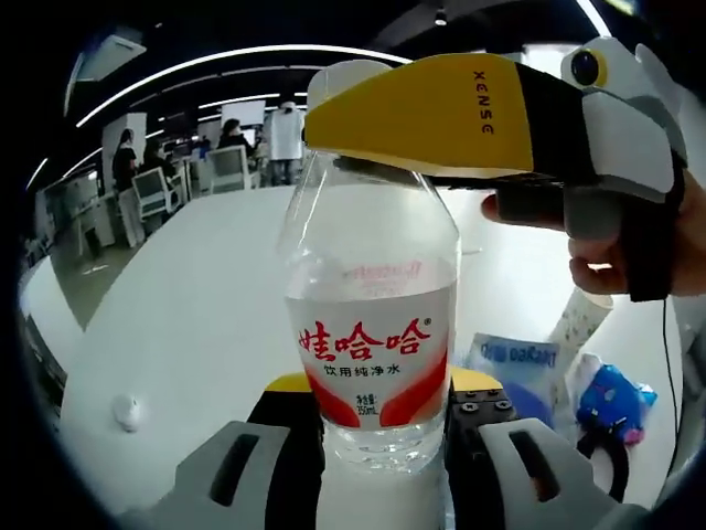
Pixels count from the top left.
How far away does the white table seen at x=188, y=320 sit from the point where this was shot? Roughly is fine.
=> 21 centimetres.
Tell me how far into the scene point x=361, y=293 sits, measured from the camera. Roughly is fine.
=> 6 centimetres.
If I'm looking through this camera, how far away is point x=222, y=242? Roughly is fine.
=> 38 centimetres.
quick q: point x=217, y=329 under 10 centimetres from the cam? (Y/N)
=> N.
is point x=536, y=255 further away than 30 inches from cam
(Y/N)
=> N.
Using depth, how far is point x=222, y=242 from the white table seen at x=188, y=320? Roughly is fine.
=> 21 centimetres.
